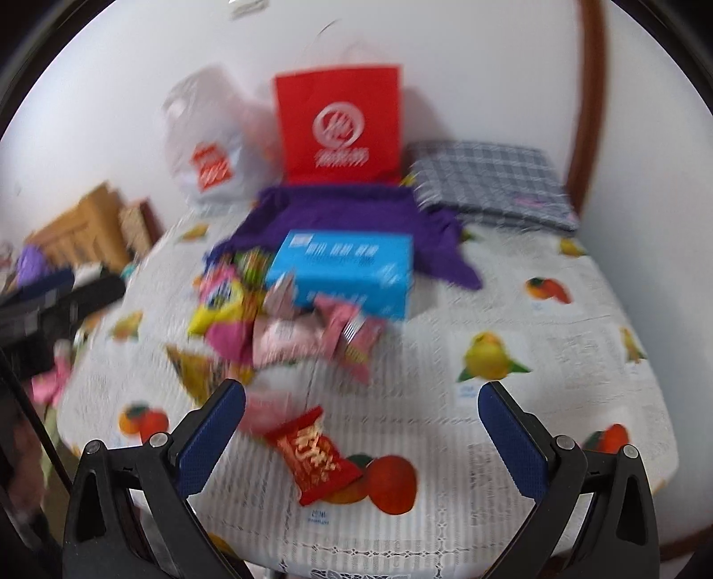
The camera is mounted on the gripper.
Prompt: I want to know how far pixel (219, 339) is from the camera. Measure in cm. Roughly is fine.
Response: 25 cm

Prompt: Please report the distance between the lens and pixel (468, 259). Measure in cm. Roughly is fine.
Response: 38 cm

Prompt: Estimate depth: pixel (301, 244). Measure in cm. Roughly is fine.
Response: 31 cm

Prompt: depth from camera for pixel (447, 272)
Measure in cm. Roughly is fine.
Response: 34 cm

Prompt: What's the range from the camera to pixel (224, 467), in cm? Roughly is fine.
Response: 19 cm

